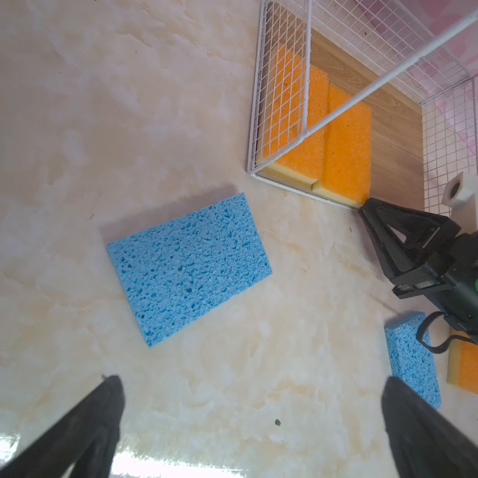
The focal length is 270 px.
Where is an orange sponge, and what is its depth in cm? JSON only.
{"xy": [344, 185], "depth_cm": 28.9}
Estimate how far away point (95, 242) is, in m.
0.197
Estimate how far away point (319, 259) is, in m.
0.303
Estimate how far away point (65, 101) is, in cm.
19.7
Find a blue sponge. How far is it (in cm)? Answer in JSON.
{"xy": [192, 261], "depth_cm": 21.5}
